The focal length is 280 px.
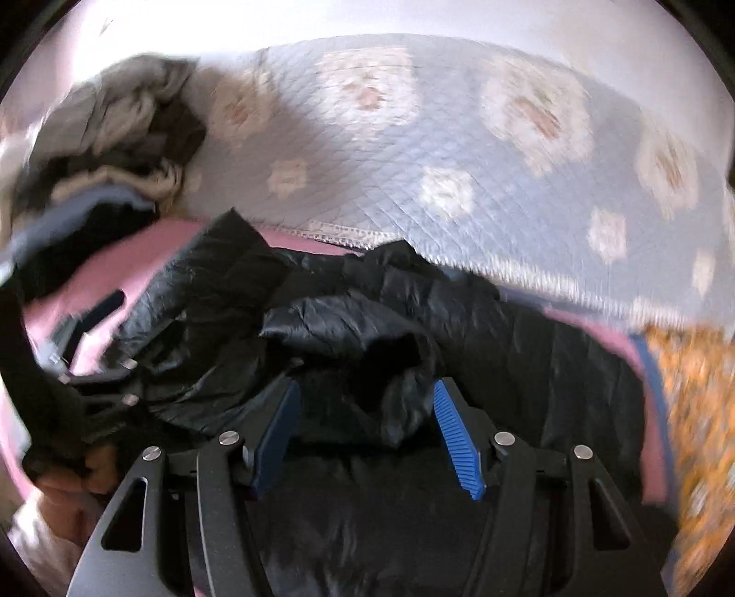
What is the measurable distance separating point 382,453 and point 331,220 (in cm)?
38.7

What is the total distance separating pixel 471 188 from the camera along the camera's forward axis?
39.4 cm

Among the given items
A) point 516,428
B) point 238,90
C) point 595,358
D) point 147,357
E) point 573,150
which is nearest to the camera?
point 147,357

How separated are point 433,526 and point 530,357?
0.596 feet

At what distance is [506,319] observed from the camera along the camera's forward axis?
0.259 meters

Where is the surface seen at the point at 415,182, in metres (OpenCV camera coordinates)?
(0.080, -0.204, 0.419)

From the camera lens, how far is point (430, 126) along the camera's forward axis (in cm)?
37.6

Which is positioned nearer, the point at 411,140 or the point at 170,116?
the point at 411,140

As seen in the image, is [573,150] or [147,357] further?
[573,150]

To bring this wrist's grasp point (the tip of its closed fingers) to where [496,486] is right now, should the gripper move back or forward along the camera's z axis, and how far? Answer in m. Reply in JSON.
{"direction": "back", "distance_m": 0.074}

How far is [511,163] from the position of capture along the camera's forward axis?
1.167 feet

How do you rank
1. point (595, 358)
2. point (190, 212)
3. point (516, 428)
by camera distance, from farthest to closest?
1. point (190, 212)
2. point (595, 358)
3. point (516, 428)

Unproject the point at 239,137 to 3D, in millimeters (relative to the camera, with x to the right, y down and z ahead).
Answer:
(-273, -366, 479)

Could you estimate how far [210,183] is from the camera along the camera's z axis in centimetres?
52.7

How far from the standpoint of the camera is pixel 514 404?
0.672ft

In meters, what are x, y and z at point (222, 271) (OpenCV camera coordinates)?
(-0.127, -0.032, 0.223)

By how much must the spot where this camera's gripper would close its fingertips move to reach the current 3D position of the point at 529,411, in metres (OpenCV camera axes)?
(0.138, 0.052, 0.070)

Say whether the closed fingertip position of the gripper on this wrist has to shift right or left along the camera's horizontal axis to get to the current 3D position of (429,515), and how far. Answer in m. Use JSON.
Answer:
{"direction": "right", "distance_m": 0.033}

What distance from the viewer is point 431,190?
0.415 metres

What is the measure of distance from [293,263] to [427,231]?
0.219m

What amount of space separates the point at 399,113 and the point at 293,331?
1.307 ft

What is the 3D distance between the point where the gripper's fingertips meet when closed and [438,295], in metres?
0.171

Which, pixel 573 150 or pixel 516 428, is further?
pixel 573 150

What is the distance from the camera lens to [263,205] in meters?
0.496

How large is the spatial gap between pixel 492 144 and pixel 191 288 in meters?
0.443

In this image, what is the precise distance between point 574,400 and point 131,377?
343 mm

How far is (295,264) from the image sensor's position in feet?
1.012
